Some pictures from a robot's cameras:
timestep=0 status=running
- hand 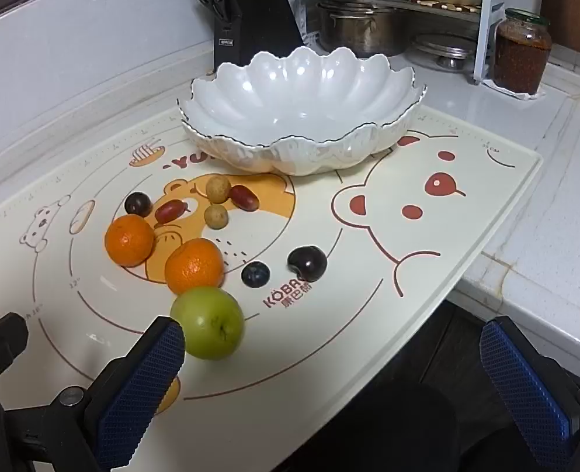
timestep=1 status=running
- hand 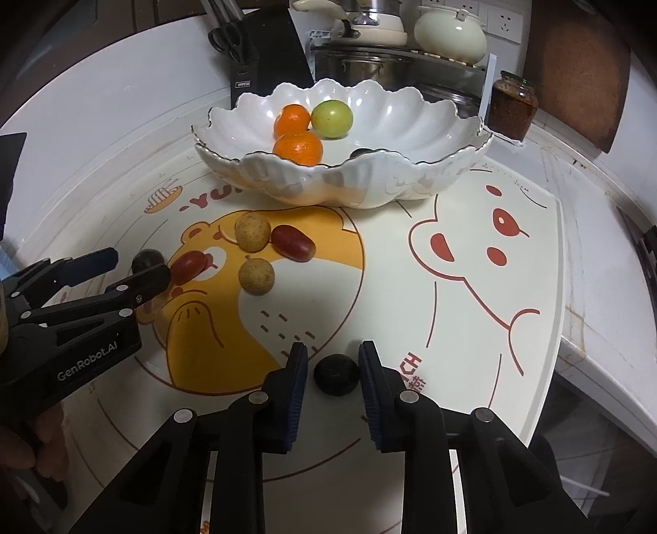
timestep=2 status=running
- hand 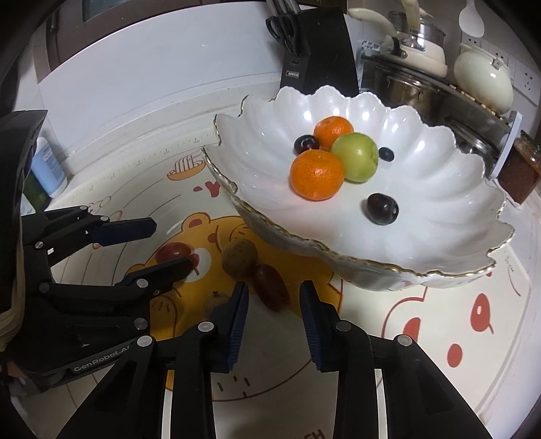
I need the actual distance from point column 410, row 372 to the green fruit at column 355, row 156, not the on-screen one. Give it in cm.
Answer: I'd say 16.7 cm.
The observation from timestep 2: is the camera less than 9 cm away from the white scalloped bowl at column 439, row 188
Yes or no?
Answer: No.
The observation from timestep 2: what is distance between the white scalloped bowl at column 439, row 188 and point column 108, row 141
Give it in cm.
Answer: 55.6 cm
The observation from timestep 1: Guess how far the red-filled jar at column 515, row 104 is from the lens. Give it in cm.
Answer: About 29.3 cm from the camera.
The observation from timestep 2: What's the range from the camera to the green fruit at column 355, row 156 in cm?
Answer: Maybe 16.6 cm.
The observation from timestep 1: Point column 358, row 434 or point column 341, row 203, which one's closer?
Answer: Point column 358, row 434, by the look of it.
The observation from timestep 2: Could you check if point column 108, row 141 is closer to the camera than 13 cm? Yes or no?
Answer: No.
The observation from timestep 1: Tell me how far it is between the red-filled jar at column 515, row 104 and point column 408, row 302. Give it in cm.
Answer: The distance is about 48.1 cm.
